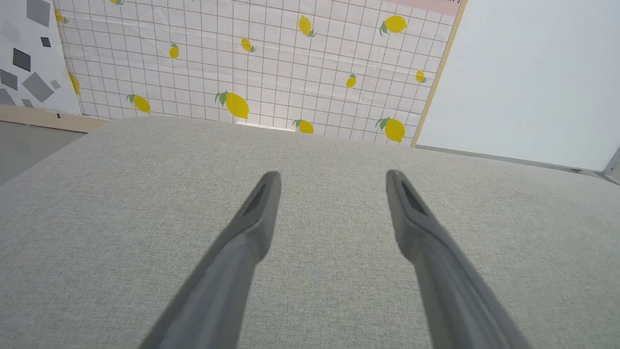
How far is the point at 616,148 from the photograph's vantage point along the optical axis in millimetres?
1198

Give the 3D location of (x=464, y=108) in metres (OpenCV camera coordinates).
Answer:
(0.662, -0.286, 1.109)

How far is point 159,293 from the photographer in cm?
21.5

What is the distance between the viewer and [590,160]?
1239mm

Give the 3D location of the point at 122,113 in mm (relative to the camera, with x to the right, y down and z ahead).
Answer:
(-692, -227, 994)

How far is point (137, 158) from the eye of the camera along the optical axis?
0.362 metres

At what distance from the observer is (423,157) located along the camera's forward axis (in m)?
0.473

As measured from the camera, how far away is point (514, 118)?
1.130m

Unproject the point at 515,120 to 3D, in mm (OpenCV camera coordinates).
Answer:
(915, -242, 1133)

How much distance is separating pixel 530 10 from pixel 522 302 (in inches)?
45.18

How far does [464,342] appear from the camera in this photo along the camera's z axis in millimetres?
59

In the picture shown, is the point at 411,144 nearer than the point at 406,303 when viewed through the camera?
No

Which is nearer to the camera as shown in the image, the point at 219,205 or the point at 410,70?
the point at 219,205

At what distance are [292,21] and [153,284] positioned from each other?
83.0cm

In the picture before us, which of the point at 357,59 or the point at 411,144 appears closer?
the point at 357,59

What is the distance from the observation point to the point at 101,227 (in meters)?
0.261

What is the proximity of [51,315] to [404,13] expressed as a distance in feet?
3.222

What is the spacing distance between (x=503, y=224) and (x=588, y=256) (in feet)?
0.338

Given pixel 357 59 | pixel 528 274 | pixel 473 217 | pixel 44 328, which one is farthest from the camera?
pixel 357 59

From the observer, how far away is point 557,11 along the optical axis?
890 mm

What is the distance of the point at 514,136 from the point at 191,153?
137.1 centimetres

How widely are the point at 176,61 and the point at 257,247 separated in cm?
100.3

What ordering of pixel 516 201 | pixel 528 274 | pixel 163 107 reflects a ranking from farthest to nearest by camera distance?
pixel 163 107
pixel 516 201
pixel 528 274
